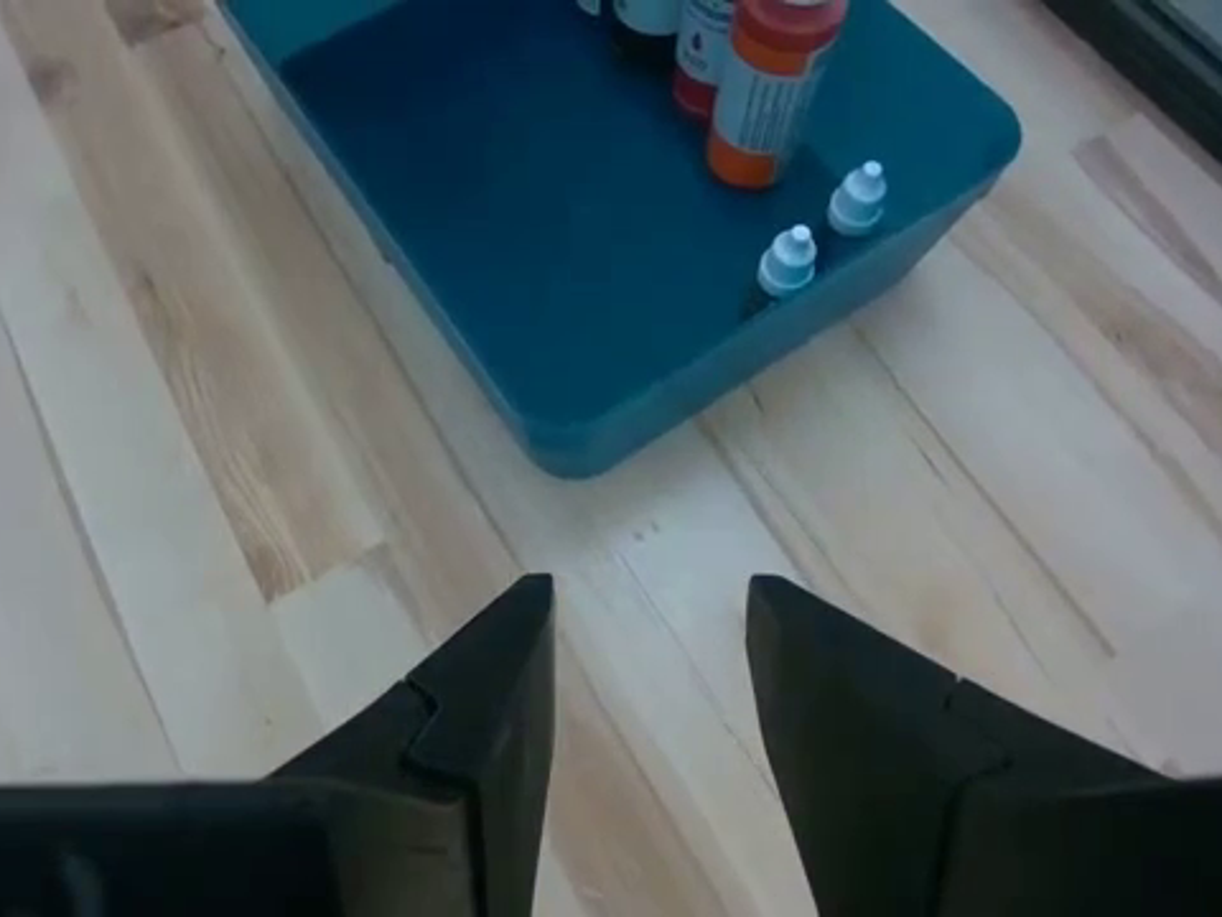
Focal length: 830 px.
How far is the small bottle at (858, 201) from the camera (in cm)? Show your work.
Actual size ≈ 2.4 cm
Edge pixels: (843, 232), (877, 164)
Size in pixels = √((877 − 843)² + (232 − 164)²) = 76 px
Depth = focal length × actual size ÷ size in pixels = 830 × 2.4 ÷ 76 = 26.2 cm
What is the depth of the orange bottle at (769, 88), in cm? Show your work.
Actual size ≈ 3.1 cm
Edge pixels: (722, 78), (809, 98)
Size in pixels = √((809 − 722)² + (98 − 78)²) = 89 px
Depth = focal length × actual size ÷ size in pixels = 830 × 3.1 ÷ 89 = 28.9 cm
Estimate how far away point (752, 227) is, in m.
0.323
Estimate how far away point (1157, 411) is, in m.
0.293
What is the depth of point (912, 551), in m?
0.276
